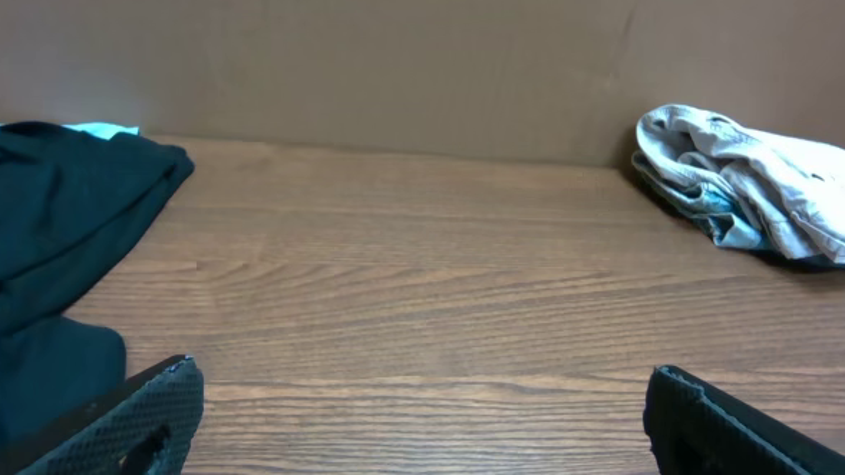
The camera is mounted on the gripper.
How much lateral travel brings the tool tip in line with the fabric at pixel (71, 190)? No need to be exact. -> left: 12 inches
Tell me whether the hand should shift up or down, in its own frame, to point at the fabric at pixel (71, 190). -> down
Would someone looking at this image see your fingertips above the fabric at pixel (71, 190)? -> no
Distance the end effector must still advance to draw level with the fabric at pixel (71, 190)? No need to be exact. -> 12 inches
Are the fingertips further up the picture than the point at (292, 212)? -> no
